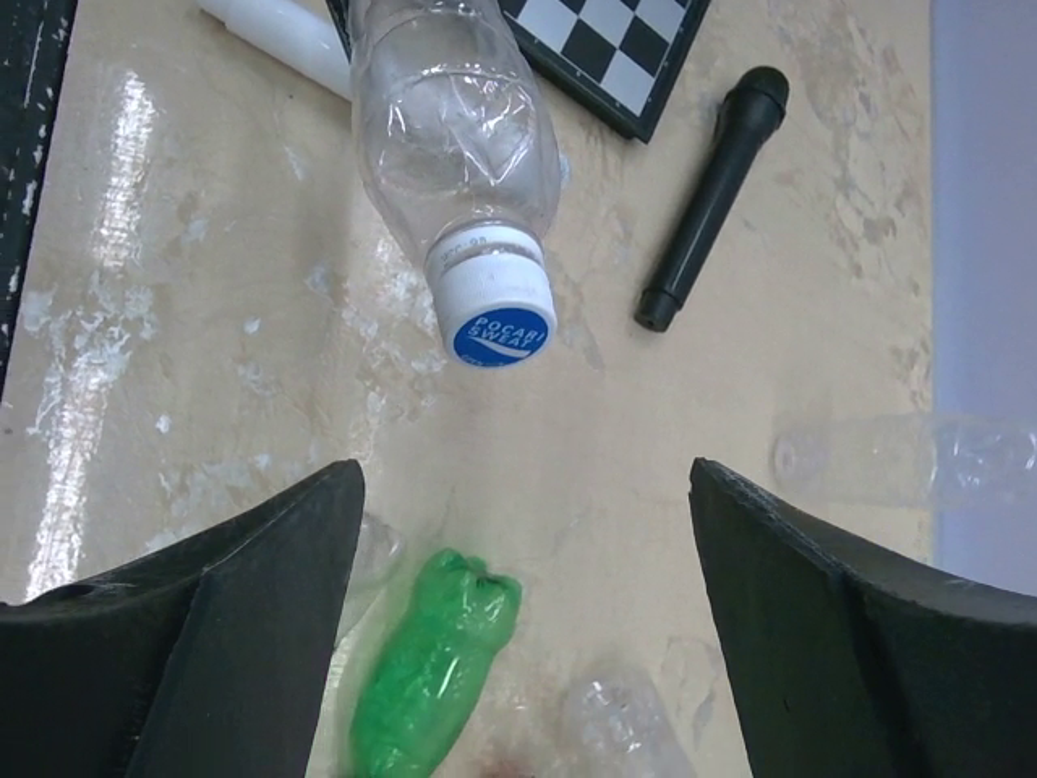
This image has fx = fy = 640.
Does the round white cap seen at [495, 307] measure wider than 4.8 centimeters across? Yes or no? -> no
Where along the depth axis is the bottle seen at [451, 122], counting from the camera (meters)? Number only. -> 0.166
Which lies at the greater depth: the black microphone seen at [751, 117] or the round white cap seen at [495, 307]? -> black microphone
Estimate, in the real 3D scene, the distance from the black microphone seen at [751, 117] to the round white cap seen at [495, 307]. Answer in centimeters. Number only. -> 41.9
